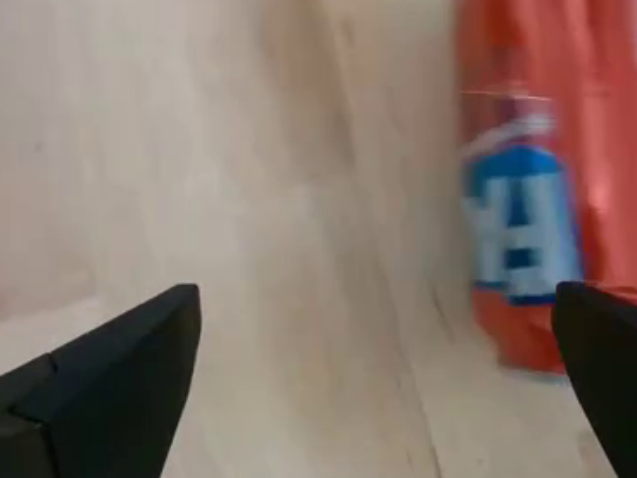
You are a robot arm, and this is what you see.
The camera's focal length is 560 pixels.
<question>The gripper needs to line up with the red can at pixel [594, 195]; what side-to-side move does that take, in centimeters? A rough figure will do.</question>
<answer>right by 5</answer>
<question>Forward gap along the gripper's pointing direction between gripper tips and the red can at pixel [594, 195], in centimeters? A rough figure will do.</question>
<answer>3</answer>
